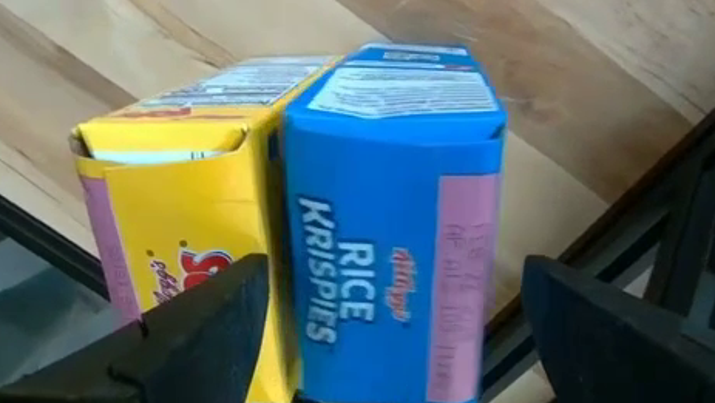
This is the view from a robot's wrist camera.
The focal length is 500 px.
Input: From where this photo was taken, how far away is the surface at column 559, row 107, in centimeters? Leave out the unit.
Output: 20.9
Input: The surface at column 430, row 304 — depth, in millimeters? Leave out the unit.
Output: 108
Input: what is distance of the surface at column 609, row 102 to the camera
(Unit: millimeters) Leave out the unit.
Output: 206
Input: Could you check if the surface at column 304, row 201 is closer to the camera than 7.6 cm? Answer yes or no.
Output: No
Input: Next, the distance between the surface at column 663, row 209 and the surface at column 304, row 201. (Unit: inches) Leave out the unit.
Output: 6.5
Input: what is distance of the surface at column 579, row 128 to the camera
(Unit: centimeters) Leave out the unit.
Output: 21.2
